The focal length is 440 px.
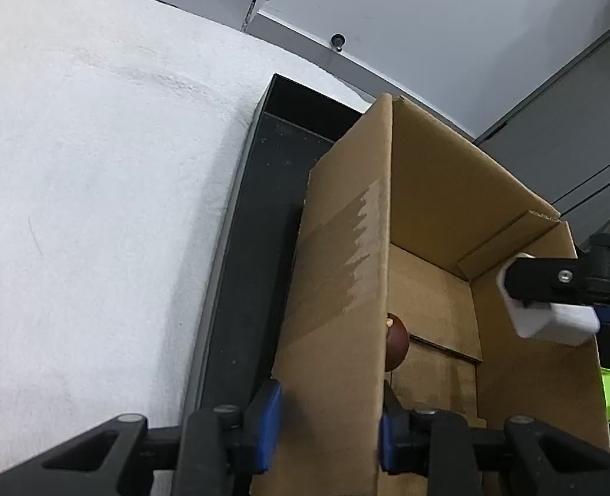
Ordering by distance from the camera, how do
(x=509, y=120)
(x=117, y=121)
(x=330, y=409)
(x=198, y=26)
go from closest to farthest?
(x=330, y=409), (x=117, y=121), (x=198, y=26), (x=509, y=120)

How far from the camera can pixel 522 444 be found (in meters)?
0.07

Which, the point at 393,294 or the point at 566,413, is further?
the point at 393,294

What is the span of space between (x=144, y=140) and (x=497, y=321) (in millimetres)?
260

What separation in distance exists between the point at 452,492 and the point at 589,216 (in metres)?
1.23

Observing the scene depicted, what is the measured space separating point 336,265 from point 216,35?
10.34 inches

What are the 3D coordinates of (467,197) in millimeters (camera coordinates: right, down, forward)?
(102, -34, 265)

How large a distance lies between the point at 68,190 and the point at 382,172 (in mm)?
160

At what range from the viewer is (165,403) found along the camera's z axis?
181 mm

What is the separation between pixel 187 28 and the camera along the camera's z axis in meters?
0.32

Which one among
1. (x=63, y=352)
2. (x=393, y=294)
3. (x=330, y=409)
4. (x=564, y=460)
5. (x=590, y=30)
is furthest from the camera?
(x=590, y=30)

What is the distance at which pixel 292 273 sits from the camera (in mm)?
238

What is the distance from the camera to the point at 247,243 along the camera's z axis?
0.25 m

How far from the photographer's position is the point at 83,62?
25.5cm

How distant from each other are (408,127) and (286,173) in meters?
0.09

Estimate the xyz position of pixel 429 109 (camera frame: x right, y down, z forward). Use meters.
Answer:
(0.432, -0.496, 1.457)

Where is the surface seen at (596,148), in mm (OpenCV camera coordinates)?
(840, -311, 1056)

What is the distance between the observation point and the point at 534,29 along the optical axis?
45.24 inches

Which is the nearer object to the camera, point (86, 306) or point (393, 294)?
point (86, 306)

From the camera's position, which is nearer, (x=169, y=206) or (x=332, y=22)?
(x=169, y=206)

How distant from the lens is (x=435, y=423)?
8.9 cm

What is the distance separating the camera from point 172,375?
0.621 feet

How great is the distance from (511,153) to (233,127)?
1.34 meters
